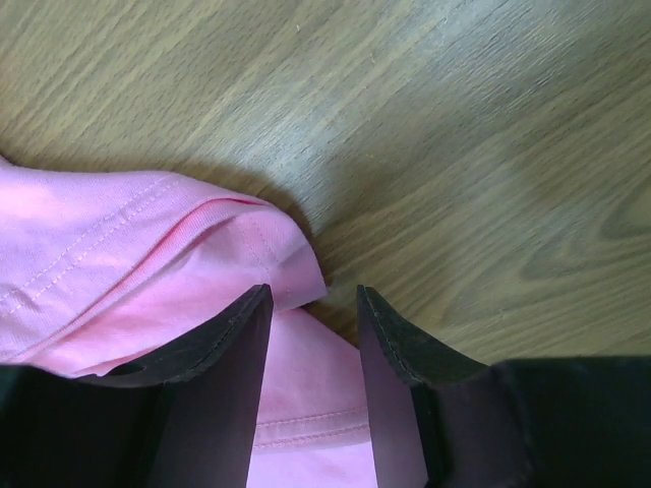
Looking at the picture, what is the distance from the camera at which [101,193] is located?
139 mm

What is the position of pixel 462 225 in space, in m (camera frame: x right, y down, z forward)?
(0.049, -0.009, 0.145)

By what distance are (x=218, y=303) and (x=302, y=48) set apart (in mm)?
99

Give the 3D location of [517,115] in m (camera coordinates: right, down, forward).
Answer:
(0.062, -0.044, 0.130)

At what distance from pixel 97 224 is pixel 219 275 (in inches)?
1.80

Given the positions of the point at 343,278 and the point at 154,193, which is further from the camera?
the point at 343,278

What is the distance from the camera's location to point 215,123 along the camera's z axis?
147mm

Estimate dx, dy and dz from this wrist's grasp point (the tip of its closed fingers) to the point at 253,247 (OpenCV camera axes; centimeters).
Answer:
(-2.2, -1.7, 0.1)

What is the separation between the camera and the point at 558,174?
0.134m

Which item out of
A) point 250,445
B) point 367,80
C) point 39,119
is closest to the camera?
point 250,445

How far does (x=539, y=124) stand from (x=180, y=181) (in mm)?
122

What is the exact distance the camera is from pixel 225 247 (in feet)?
0.489

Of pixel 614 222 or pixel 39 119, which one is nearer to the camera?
pixel 614 222

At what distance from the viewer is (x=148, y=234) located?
0.136 metres

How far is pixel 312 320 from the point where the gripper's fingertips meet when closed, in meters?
0.019

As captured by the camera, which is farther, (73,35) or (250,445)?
(73,35)

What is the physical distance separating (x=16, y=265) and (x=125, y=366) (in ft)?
0.323

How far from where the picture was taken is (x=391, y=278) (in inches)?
6.15

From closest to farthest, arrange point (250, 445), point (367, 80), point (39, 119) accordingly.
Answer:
1. point (250, 445)
2. point (367, 80)
3. point (39, 119)

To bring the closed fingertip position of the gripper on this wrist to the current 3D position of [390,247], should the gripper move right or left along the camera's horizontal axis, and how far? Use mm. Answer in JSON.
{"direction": "right", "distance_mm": 29}

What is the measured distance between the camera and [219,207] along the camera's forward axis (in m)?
0.137

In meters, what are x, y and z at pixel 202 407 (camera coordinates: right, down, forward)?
(-0.022, 0.028, 0.071)

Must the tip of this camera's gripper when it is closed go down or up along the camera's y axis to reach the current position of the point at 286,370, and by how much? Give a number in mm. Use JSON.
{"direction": "down", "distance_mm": 33}

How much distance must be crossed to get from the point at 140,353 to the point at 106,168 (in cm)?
7.7

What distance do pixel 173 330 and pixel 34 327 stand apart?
0.047 metres

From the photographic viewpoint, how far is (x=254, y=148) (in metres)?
0.148

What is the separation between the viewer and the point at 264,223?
0.479ft
